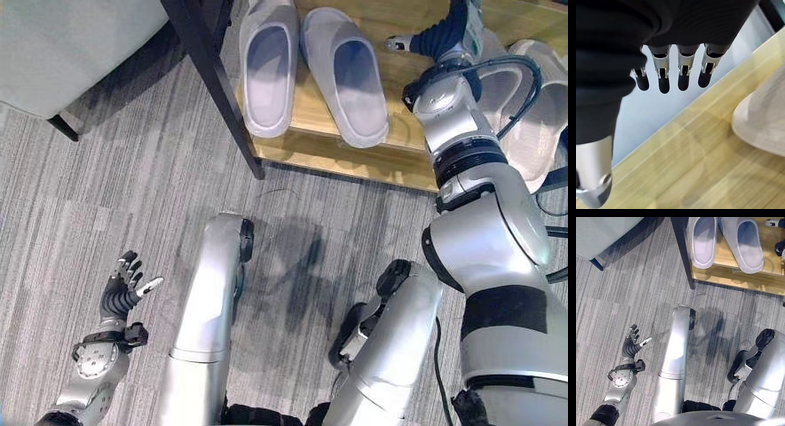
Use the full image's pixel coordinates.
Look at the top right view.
Between point (691, 123) and point (601, 162), the one that comes first in depth is point (601, 162).
A string stretched from point (710, 63) to point (672, 24) would measure 86 mm.
Measured from the camera, point (773, 75) is 143 mm away.
Comparing how far point (710, 63) and point (672, 24) are from the camera, the farther is point (710, 63).
Between point (720, 53) and point (651, 191), the more distant from the lens is point (651, 191).
